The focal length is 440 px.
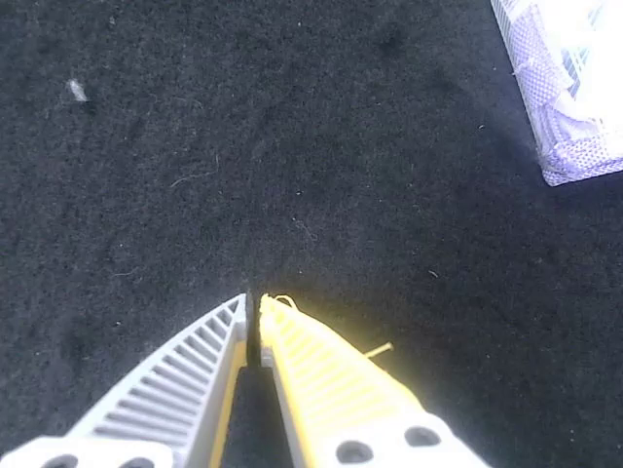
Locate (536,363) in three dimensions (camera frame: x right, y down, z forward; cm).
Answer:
(7.9, 4.5, 14.9)

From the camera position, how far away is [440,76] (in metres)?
0.167

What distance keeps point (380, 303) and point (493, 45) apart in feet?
0.357

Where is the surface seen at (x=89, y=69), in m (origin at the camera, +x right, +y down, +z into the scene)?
(-0.076, -0.057, 0.160)

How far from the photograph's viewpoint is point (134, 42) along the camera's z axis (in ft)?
0.535

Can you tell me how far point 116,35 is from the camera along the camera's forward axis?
163 mm

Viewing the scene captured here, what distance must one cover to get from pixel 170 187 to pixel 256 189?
0.097 feet

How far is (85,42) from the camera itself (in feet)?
0.532

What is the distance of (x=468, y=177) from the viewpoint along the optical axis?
0.526 feet

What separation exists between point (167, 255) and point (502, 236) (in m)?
0.117

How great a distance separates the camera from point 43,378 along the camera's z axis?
14.0cm

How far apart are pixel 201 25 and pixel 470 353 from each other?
0.151m

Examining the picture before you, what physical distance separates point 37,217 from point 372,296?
11.6 cm

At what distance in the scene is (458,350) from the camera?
149 mm

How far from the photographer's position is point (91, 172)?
15.3 centimetres

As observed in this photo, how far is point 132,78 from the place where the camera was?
0.161 m

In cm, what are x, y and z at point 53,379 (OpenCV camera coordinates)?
(-7.8, 4.8, 14.0)

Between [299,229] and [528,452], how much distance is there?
0.342ft
